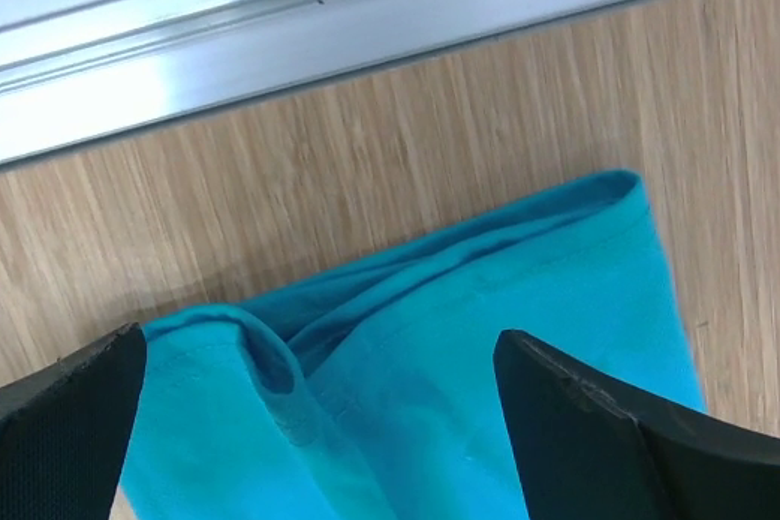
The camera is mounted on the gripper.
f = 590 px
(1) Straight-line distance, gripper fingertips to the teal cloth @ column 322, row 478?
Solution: 0.07 metres
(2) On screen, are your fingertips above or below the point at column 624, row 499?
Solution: above
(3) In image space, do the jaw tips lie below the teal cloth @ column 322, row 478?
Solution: no
